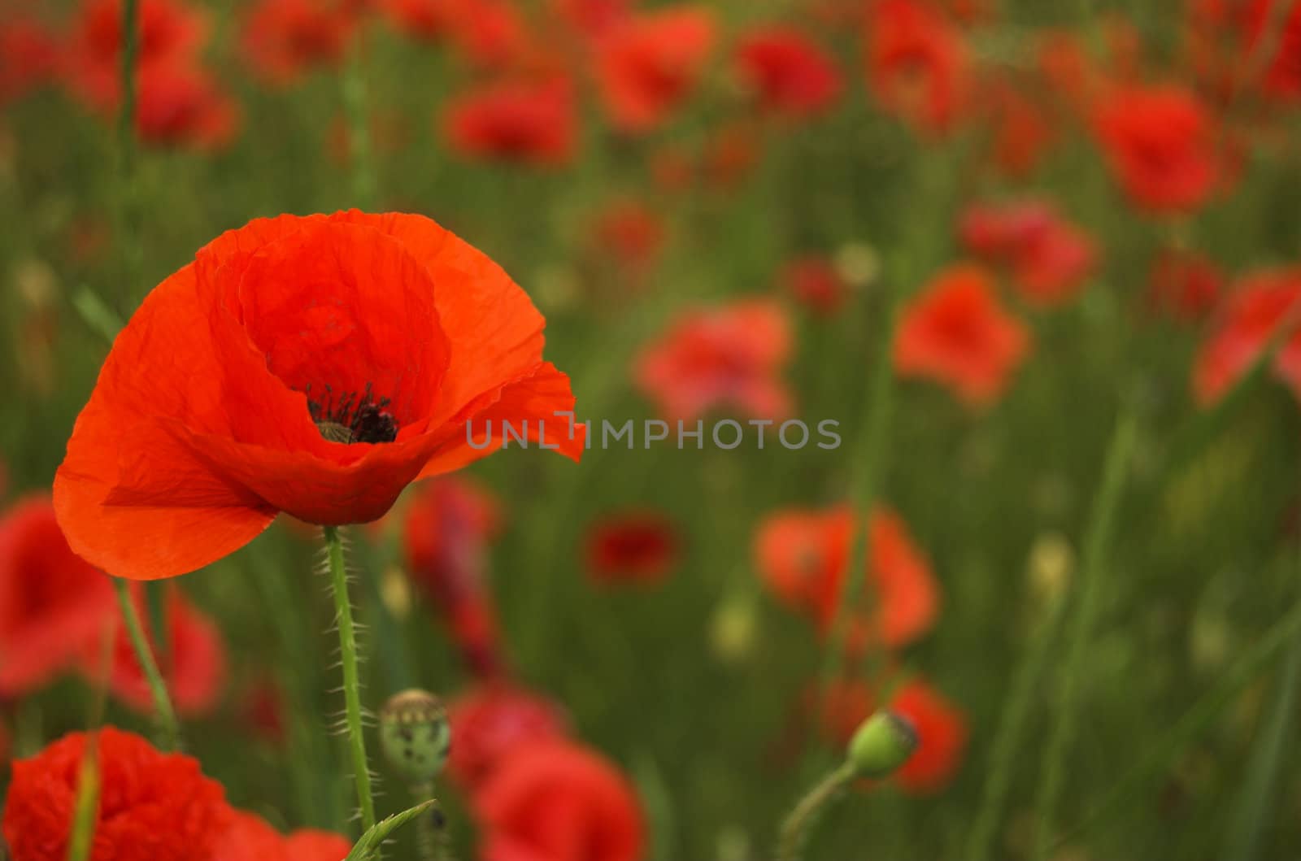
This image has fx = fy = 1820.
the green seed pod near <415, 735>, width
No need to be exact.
10 millimeters
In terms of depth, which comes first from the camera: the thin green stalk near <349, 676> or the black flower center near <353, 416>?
The thin green stalk
